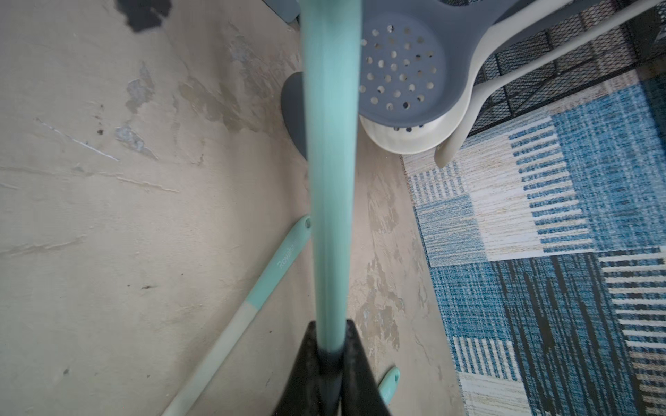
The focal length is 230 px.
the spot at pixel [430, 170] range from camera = 51.5 cm
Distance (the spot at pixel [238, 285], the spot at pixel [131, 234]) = 8.3 cm
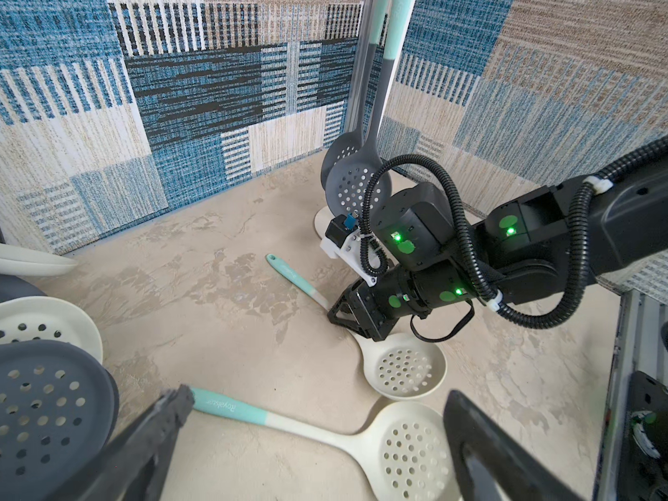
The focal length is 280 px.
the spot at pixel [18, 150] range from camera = 35.4 cm
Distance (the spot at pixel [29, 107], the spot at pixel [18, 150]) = 5.9 cm
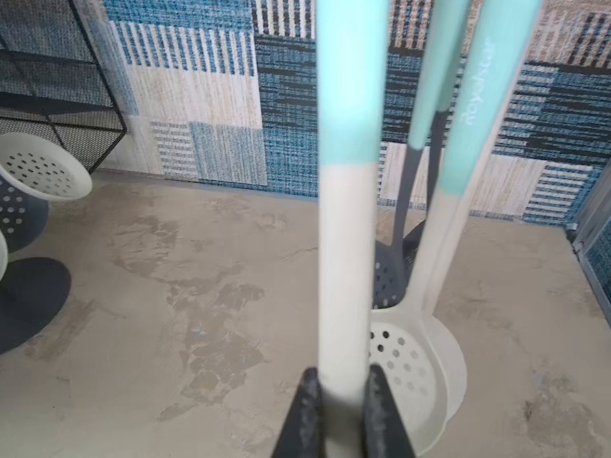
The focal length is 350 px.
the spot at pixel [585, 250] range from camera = 57.6 cm
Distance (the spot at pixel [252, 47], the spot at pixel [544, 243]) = 54.5 cm
